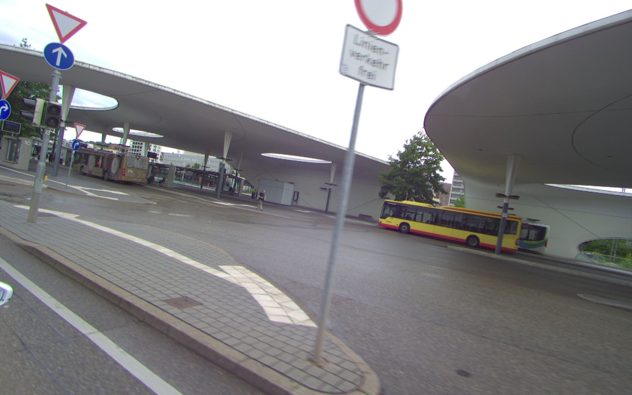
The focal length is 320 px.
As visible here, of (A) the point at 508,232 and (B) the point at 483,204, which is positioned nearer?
(A) the point at 508,232

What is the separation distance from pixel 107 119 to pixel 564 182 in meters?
50.9

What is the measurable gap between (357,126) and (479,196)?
43.4 metres

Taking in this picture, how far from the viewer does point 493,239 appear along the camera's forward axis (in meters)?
27.0

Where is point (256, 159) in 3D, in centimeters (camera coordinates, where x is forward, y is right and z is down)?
(5568, -1040, -776)

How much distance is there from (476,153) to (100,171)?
36.0 metres

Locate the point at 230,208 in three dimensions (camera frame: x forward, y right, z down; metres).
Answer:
(24.41, -6.51, 0.14)

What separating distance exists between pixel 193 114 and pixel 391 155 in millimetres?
19879

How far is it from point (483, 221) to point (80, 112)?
48.9 m

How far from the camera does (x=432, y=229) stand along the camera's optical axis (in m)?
29.7

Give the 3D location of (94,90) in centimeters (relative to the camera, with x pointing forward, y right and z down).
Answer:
(2604, -1784, -892)

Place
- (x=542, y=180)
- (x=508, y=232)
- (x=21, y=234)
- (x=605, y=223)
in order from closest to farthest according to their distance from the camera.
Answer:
1. (x=21, y=234)
2. (x=508, y=232)
3. (x=542, y=180)
4. (x=605, y=223)

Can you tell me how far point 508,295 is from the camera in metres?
8.18

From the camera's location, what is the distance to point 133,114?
116 ft

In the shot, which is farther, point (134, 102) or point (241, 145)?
point (241, 145)

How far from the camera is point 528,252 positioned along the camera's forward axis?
30.5 metres

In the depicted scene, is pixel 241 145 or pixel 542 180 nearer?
pixel 542 180

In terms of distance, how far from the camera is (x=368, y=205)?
49.7m

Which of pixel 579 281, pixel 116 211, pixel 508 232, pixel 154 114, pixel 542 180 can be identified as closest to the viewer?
pixel 116 211

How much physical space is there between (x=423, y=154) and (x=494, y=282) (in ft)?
79.2

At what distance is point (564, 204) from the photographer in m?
36.4

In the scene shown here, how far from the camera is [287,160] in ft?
175

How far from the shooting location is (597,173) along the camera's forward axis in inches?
887
